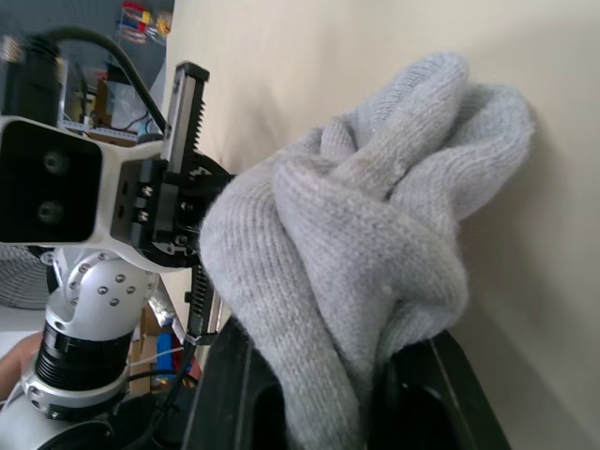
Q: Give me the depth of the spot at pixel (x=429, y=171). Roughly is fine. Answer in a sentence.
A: The spot at pixel (x=429, y=171) sits 67 mm from the camera.
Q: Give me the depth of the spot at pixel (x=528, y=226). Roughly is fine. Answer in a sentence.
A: The spot at pixel (x=528, y=226) sits 77 mm from the camera.
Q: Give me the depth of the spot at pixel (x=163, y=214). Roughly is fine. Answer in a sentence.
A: The spot at pixel (x=163, y=214) sits 147 mm from the camera.
